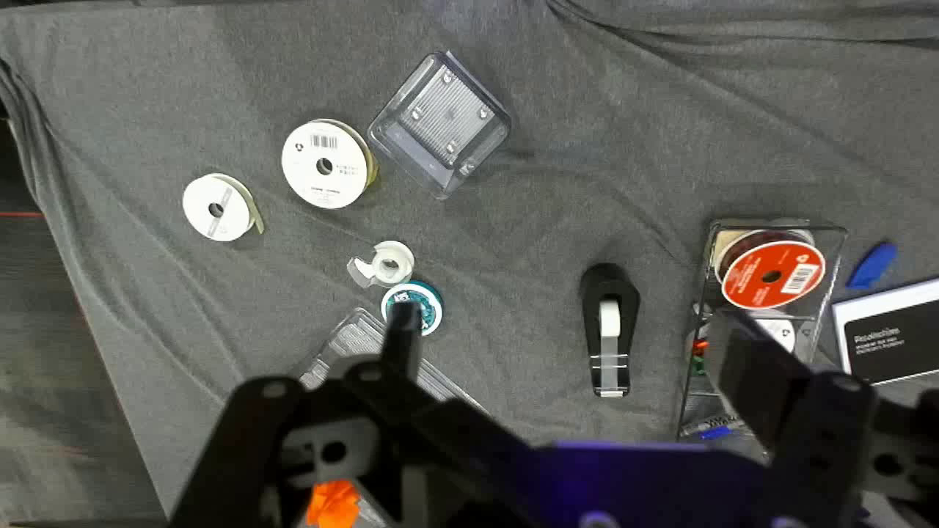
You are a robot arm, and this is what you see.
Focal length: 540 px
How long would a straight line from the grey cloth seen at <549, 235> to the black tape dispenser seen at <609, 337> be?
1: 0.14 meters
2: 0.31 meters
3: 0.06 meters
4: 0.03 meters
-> 1
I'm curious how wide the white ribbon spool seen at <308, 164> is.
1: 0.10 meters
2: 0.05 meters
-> 1
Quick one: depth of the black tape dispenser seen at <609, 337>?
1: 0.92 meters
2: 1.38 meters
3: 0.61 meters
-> 3
